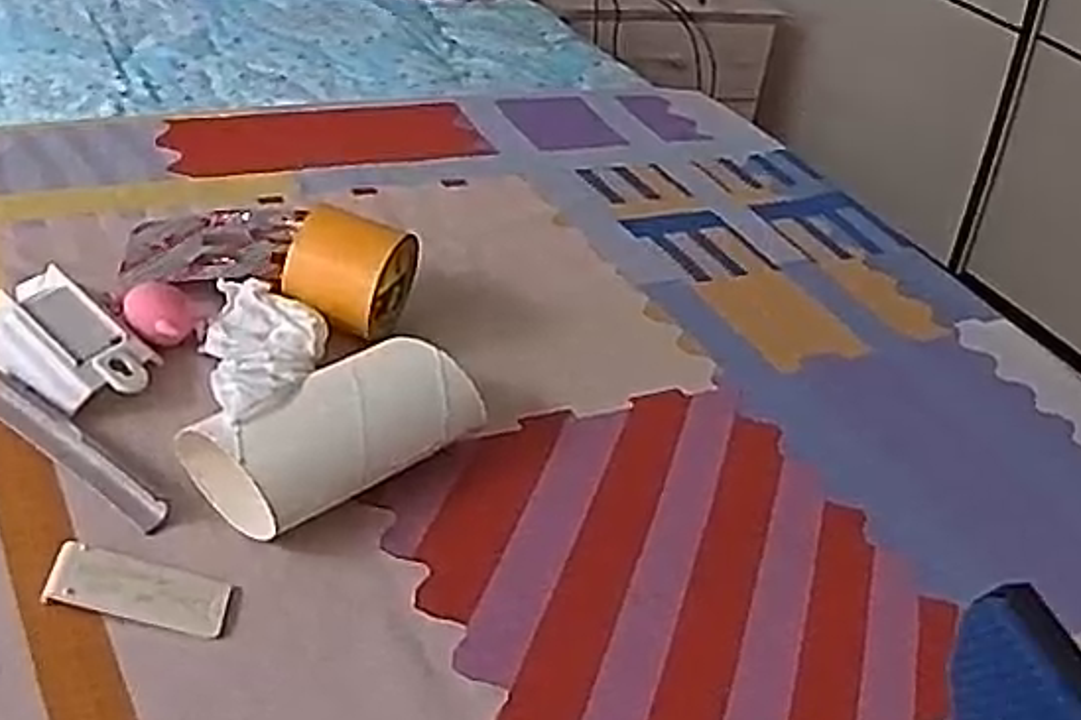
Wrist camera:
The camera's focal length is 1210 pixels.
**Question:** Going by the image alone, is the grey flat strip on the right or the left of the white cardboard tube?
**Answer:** left

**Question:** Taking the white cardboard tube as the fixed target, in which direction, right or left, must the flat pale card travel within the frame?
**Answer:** right

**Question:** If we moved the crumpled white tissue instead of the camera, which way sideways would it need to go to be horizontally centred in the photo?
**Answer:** right

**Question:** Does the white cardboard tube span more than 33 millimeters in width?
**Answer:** yes

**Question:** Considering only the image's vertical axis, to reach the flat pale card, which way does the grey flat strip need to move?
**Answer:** down

